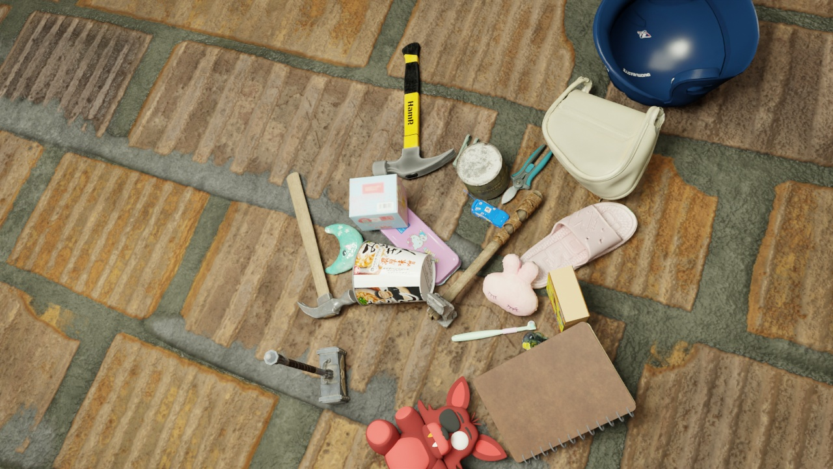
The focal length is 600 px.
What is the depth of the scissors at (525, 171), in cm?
117.0
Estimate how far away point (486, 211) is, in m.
1.129
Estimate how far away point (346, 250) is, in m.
1.175
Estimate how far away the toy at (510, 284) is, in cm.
108.4
